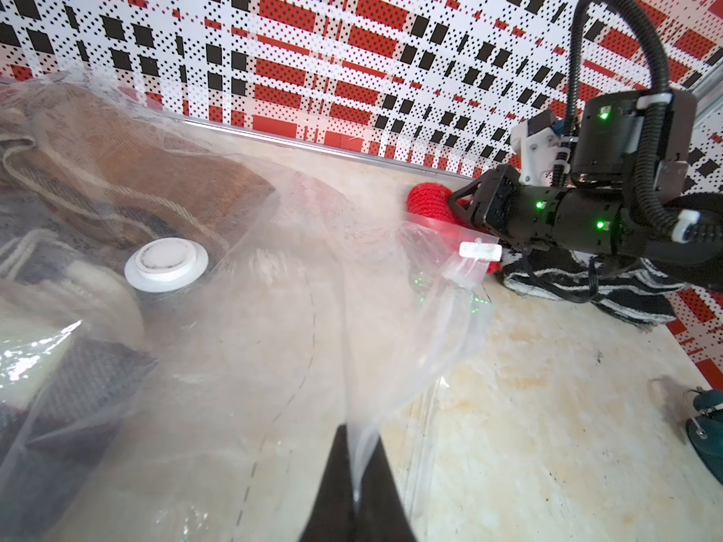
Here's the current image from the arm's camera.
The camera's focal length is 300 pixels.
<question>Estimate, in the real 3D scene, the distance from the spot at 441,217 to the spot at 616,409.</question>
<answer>It comes to 0.301 m.</answer>
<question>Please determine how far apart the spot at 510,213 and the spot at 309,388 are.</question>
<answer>Roughly 0.268 m in a straight line.</answer>
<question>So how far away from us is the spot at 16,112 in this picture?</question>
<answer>It's about 0.242 m away.</answer>
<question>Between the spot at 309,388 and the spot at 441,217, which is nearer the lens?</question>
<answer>The spot at 309,388 sits closer.</answer>
